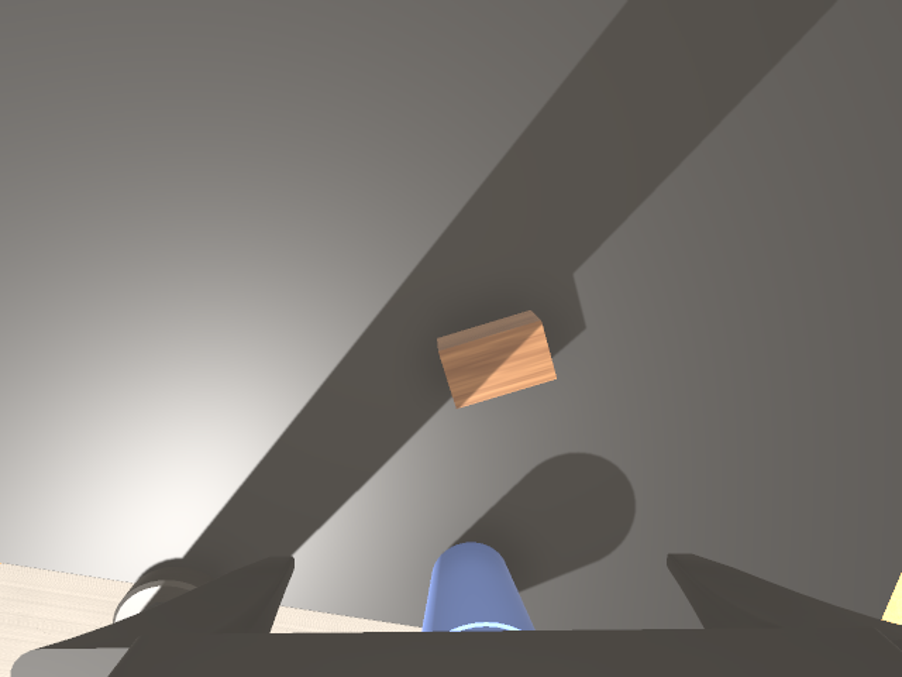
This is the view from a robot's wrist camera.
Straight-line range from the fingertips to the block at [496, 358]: 265 millimetres.
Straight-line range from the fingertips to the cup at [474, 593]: 287 millimetres.
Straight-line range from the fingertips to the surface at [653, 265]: 341 millimetres.
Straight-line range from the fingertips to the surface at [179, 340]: 358 millimetres.
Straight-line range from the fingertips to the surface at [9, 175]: 433 millimetres.
